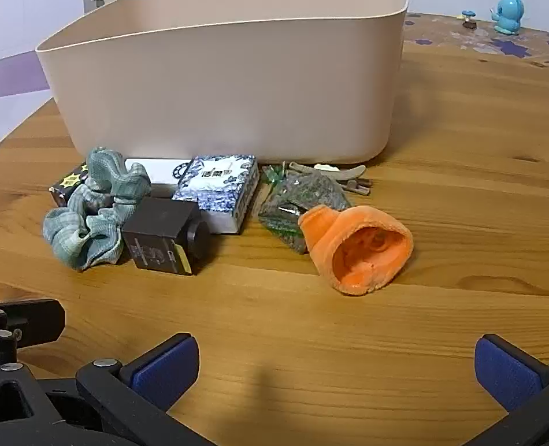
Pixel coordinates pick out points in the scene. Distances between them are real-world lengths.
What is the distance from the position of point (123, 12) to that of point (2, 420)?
0.450 m

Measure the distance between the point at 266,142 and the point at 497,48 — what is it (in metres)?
0.434

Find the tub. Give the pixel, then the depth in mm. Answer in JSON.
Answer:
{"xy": [230, 75], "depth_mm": 268}

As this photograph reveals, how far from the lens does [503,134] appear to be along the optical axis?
343 mm

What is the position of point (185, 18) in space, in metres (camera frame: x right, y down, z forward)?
(-0.105, -0.226, 0.437)

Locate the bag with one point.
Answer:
(303, 203)

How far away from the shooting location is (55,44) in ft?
1.072

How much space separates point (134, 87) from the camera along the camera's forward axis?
286 millimetres

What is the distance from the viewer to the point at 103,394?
0.079 m

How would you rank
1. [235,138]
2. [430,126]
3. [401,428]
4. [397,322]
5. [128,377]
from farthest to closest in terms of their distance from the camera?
[430,126], [235,138], [397,322], [401,428], [128,377]

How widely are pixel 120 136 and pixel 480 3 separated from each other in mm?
638

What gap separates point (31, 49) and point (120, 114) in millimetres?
706

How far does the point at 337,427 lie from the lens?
17.4cm

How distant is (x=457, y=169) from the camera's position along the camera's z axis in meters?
0.308

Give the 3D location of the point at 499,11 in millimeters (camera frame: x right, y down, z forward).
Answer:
(346, -348, 566)

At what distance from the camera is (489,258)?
9.31 inches

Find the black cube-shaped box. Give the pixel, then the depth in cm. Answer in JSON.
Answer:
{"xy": [167, 237], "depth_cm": 23.8}

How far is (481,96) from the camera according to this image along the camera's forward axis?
1.317 feet

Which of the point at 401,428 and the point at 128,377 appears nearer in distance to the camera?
the point at 128,377

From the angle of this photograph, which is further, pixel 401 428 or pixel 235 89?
pixel 235 89
